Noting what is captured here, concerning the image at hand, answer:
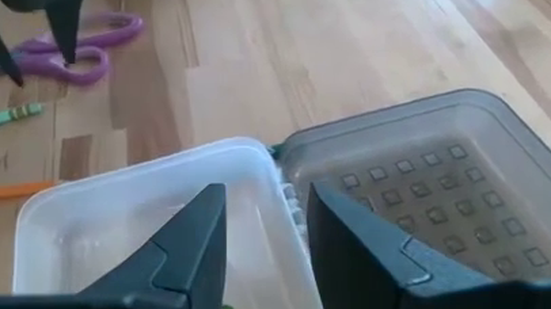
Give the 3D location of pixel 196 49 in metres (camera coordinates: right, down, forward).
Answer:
(-0.062, -0.082, 0.334)

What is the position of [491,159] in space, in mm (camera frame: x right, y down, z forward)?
(125, 2, 274)

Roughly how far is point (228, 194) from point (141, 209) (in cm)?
5.0

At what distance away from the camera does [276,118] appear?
11.56 inches

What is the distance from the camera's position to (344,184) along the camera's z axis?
0.262 metres

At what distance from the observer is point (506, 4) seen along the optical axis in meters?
0.363

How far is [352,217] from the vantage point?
0.283ft

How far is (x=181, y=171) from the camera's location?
23.1 cm

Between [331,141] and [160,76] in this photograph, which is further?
[160,76]

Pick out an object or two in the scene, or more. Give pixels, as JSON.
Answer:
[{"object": "clear plastic box", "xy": [76, 239]}]

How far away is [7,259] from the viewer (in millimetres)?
232

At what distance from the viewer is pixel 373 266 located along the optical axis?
0.069 meters

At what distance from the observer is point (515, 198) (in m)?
0.259

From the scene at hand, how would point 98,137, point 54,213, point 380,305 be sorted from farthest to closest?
point 98,137, point 54,213, point 380,305

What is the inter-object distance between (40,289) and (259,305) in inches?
4.20

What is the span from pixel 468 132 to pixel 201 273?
0.249 meters

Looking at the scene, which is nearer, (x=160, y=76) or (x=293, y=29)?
(x=160, y=76)

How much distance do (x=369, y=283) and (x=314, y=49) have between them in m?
0.281
